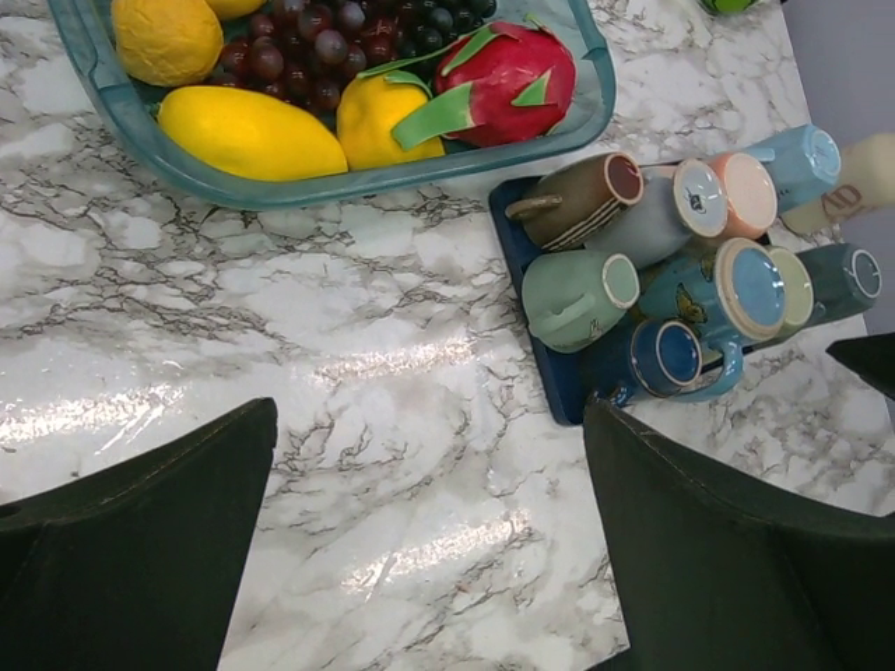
Query: How wide is the mug at column 582, row 196, for grasping purposes in centimetres?
Result: Roughly 5.5 cm.
Query: Guess how far the mug at column 582, row 196 is from the lens. (in centimetres)
Result: Roughly 41.2 cm.
Query: If you measured the mug at column 582, row 196 with a tape, what would you get along its longest side in centimetres?
Result: Looks like 10.0 cm.
